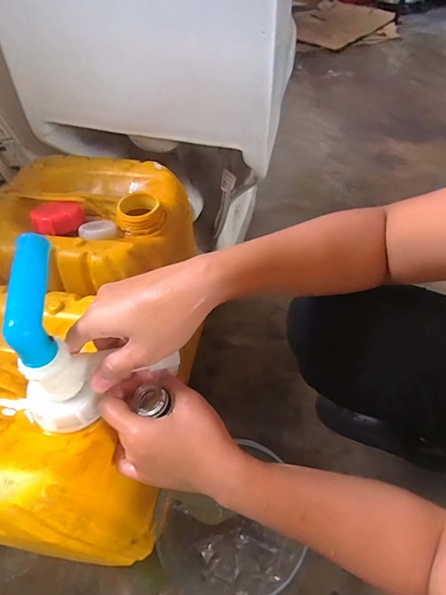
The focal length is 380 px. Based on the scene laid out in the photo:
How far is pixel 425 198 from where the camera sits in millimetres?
318

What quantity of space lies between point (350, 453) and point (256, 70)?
62.1cm

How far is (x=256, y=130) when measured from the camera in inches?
20.03

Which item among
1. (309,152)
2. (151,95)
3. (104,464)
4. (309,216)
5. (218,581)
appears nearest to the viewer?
(104,464)

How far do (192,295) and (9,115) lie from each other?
60.6 cm

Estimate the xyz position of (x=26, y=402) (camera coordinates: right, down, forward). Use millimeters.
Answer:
(-160, 86, 307)

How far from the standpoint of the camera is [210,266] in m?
0.268

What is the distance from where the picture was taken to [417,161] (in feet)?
4.054

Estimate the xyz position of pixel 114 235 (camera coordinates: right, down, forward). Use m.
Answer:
(-0.138, -0.078, 0.479)

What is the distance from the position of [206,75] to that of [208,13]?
68 millimetres

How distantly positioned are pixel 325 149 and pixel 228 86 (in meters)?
0.943

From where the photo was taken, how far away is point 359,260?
0.328 meters

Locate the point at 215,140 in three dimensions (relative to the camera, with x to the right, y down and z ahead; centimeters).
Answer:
(-1.1, -22.1, 53.1)

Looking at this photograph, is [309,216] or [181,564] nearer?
[181,564]

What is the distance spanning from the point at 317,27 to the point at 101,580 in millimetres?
2500

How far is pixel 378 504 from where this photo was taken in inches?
12.34

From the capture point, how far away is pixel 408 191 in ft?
3.720

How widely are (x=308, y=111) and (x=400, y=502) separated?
1.478 metres

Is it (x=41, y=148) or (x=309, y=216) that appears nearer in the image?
(x=41, y=148)

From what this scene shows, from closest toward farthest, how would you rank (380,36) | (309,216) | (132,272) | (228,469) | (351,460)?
(228,469) → (132,272) → (351,460) → (309,216) → (380,36)

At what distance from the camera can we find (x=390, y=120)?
4.740 feet

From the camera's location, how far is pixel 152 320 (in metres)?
0.261
